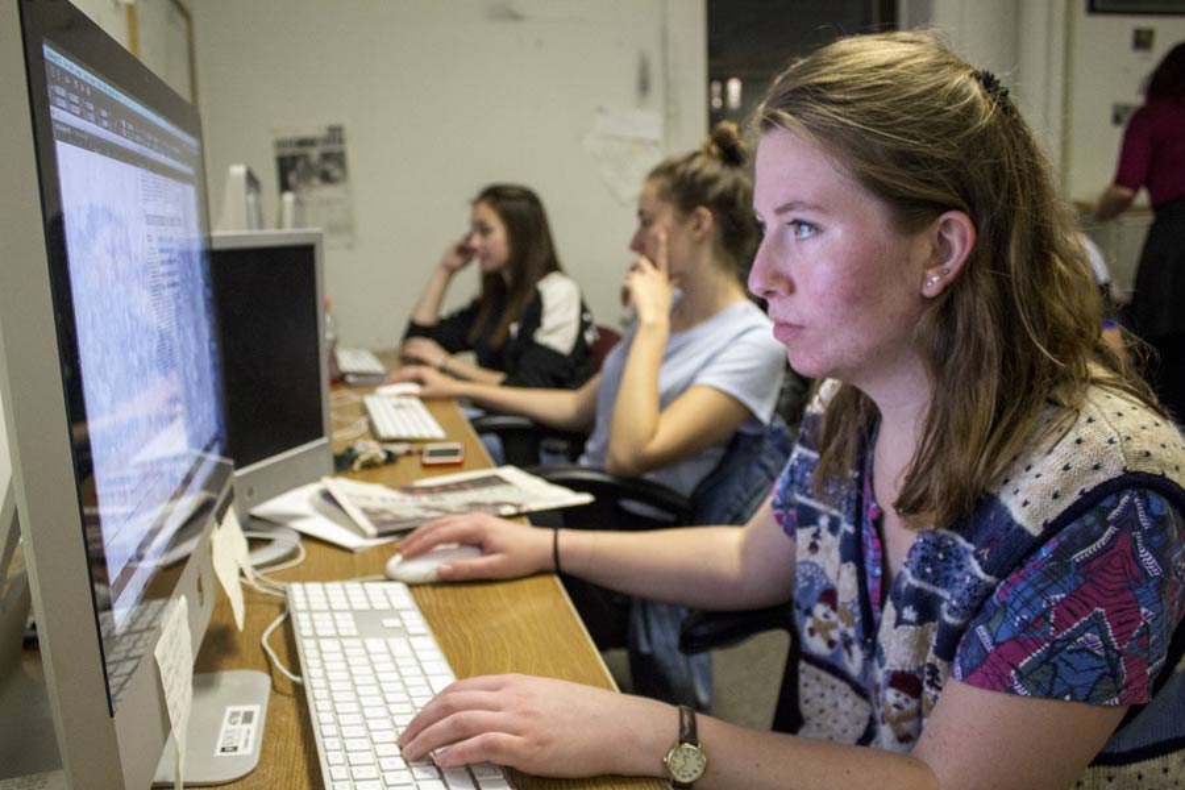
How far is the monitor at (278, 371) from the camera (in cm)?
124.7
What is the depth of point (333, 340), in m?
2.652
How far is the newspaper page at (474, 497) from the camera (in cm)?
135.5
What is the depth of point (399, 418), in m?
2.008
